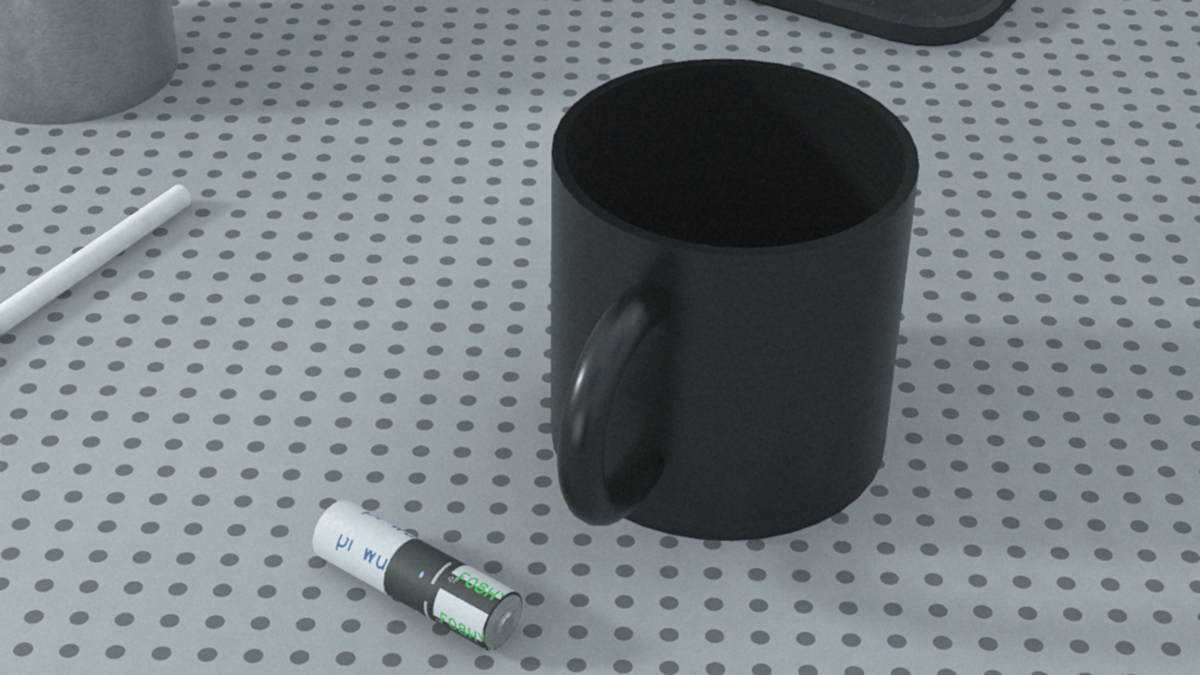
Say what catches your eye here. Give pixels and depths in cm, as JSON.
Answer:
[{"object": "mug", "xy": [725, 330], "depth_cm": 47.1}]

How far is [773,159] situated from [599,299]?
0.255ft

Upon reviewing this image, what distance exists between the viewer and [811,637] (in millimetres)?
483

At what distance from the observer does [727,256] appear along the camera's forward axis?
459mm

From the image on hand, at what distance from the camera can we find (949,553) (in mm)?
506

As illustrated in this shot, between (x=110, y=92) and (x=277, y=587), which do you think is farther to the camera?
(x=110, y=92)

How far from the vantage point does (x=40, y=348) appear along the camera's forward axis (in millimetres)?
563

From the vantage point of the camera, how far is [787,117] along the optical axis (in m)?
0.528

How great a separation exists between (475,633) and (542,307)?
5.16 inches

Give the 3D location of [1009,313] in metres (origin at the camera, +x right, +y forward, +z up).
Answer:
(0.109, 0.581, 0.006)

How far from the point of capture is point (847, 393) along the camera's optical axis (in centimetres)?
49.3

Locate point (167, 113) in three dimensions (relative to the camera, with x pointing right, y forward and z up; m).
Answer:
(-0.130, 0.655, 0.067)

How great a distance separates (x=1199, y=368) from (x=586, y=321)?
175 mm

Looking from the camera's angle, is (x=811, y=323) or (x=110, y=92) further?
(x=110, y=92)

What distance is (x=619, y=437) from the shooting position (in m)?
0.500

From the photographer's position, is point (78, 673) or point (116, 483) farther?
point (116, 483)

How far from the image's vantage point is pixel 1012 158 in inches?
25.29

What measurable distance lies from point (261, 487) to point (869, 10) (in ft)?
0.914
